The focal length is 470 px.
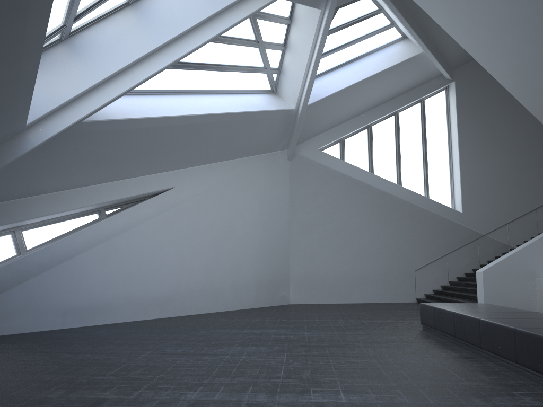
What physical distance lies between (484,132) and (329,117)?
750 cm

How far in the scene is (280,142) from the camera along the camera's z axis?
17629mm

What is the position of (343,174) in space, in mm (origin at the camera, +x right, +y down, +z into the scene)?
(2902, -1189, 18993)

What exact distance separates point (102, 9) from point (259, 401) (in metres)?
8.01

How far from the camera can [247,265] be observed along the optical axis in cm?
1584

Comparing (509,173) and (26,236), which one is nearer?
(26,236)

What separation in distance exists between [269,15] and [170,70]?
361 cm

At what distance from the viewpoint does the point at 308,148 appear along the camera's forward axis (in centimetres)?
1881

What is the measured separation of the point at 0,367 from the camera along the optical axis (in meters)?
6.24

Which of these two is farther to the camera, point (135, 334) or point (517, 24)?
point (517, 24)

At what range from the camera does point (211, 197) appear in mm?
14647

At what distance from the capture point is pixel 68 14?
26.9ft

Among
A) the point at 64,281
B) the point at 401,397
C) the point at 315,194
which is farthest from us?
the point at 315,194

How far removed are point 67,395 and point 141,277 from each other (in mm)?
7402

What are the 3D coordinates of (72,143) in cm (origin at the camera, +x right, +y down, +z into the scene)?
(-431, -131, 1021)

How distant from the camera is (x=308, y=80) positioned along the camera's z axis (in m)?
15.6

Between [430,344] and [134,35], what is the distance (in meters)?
8.33

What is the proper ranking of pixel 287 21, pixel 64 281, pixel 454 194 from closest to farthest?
pixel 64 281 < pixel 287 21 < pixel 454 194

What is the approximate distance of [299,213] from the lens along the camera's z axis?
18369mm

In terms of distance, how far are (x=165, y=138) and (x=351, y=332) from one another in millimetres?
6803

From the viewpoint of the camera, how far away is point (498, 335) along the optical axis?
6.40 meters

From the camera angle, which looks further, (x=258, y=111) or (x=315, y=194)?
(x=315, y=194)

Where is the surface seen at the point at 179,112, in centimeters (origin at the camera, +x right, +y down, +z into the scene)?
(-243, -241, 1240)
